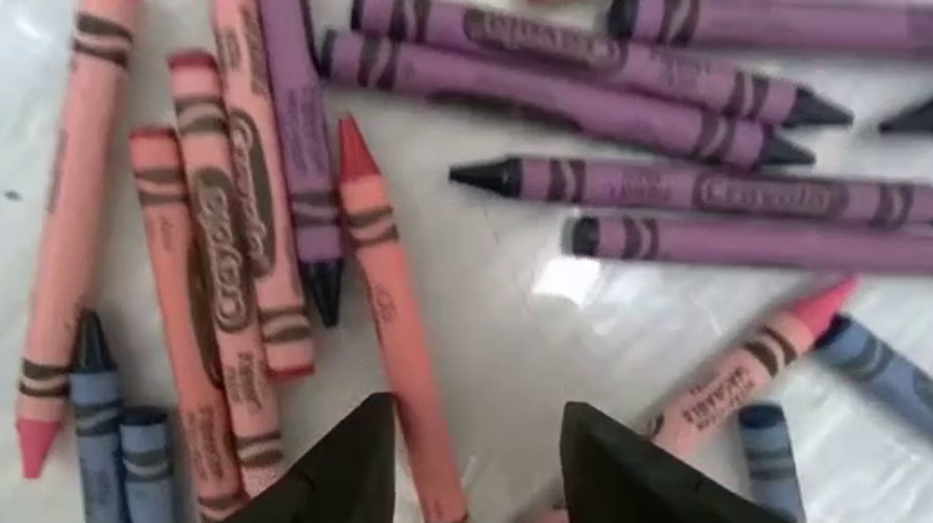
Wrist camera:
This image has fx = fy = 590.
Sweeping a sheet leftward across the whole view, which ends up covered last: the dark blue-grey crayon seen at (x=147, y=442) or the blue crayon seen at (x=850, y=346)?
the dark blue-grey crayon
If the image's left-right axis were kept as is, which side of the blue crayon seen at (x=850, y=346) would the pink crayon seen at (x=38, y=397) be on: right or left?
left
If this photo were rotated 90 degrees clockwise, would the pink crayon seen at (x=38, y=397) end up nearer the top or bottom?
top
